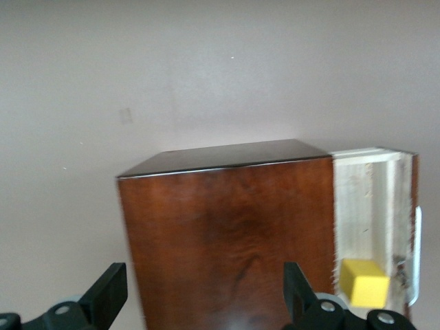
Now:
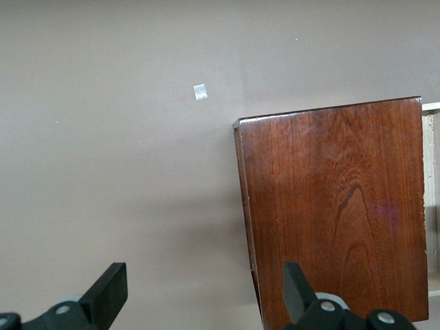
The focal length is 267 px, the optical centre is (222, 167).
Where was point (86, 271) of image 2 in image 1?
[18, 296]
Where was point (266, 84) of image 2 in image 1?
[198, 108]
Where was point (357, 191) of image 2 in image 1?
[255, 262]
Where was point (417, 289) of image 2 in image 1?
out of view
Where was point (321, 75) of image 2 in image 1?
[261, 99]
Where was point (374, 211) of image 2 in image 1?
[276, 284]
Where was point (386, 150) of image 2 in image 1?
[290, 218]
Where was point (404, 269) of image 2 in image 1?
out of view
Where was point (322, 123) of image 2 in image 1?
[211, 185]
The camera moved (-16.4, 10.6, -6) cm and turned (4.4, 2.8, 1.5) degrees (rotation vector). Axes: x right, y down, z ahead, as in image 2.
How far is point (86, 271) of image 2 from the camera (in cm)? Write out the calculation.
In image 1: (18, 296)
Lens distortion: small
With the camera's turn undone = (18, 296) rotated by (-4.4, -2.8, -1.5) degrees = (-9, 334)
Parallax in x = -9 - 86 = -95 px
Pixels from centre = -9 - 222 = -231 px
Depth = (focal length * move right - pixels from centre * move ahead) / parallax = (267 * (-16.4) - (-231) * (-6)) / (-95) = (-4378.8 - 1386) / (-95) = -5764.8 / (-95) = 60.7 cm
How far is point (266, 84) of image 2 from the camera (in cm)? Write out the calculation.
In image 1: (198, 108)
Lens distortion: small
With the camera's turn undone = (198, 108) rotated by (-4.4, -2.8, -1.5) degrees = (184, 130)
Parallax in x = 184 - 266 = -82 px
Pixels from centre = 184 - 222 = -38 px
Depth = (focal length * move right - pixels from centre * move ahead) / parallax = (267 * (-16.4) - (-38) * (-6)) / (-82) = (-4378.8 - 228) / (-82) = -4606.8 / (-82) = 56.2 cm
